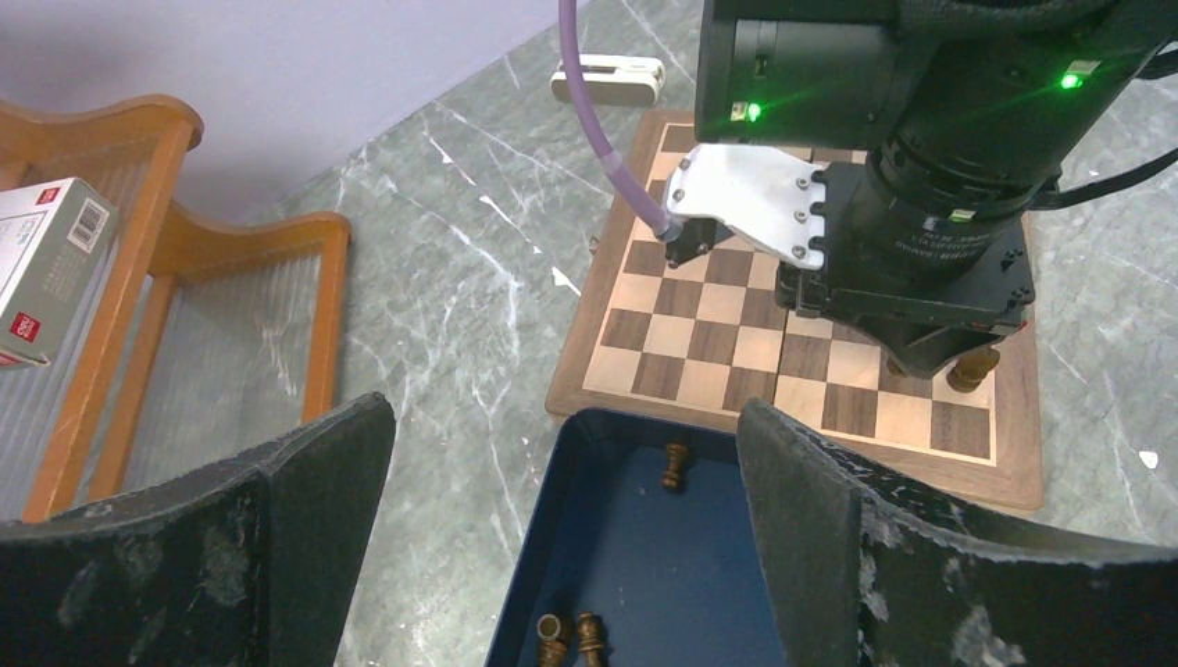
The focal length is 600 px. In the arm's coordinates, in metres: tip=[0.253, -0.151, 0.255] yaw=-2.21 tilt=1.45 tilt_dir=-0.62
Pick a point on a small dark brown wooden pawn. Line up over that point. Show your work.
Small dark brown wooden pawn: at (677, 452)
Where the gripper would land: (656, 583)
Offset right in the picture ≈ 0.019 m
Offset up in the picture ≈ 0.074 m
Picture right, in the arm's axes = (cos(yaw), sin(yaw)) = (cos(-2.21), sin(-2.21)) = (-0.597, -0.803)
Picture up, in the arm's axes = (-sin(yaw), cos(yaw)) = (0.803, -0.597)
Move = offset right · picture right + offset up · picture up = 0.019 · (-0.597, -0.803) + 0.074 · (0.803, -0.597) = (0.048, -0.059) m
Goal = tip + move = (0.253, -0.151) + (0.048, -0.059) = (0.301, -0.210) m
Length of the move = √(0.048² + (-0.059)²) = 0.076 m
Already lined up (within 0.02 m)? 0.076 ≥ 0.02, so no
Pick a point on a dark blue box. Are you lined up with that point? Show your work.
Dark blue box: at (639, 552)
Where the gripper would land: (656, 583)
Offset right in the picture ≈ -0.009 m
Offset up in the picture ≈ 0.018 m
Picture right, in the arm's axes = (cos(yaw), sin(yaw)) = (cos(-2.21), sin(-2.21)) = (-0.597, -0.803)
Picture up, in the arm's axes = (-sin(yaw), cos(yaw)) = (0.803, -0.597)
Move = offset right · picture right + offset up · picture up = -0.009 · (-0.597, -0.803) + 0.018 · (0.803, -0.597) = (0.020, -0.004) m
Goal = tip + move = (0.253, -0.151) + (0.020, -0.004) = (0.273, -0.155) m
Length of the move = √(0.020² + (-0.004)²) = 0.02040 m
Lined up (within 0.02 m)? 0.02040 ≥ 0.02, so no
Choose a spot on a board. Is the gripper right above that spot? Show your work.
Board: at (685, 346)
Where the gripper would land: (656, 583)
Offset right in the picture ≈ 0.030 m
Offset up in the picture ≈ 0.143 m
Picture right, in the arm's axes = (cos(yaw), sin(yaw)) = (cos(-2.21), sin(-2.21)) = (-0.597, -0.803)
Picture up, in the arm's axes = (-sin(yaw), cos(yaw)) = (0.803, -0.597)
Move = offset right · picture right + offset up · picture up = 0.030 · (-0.597, -0.803) + 0.143 · (0.803, -0.597) = (0.097, -0.109) m
Goal = tip + move = (0.253, -0.151) + (0.097, -0.109) = (0.350, -0.260) m
Length of the move = √(0.097² + (-0.109)²) = 0.146 m
Lined up (within 0.02 m)? 0.146 ≥ 0.02, so no
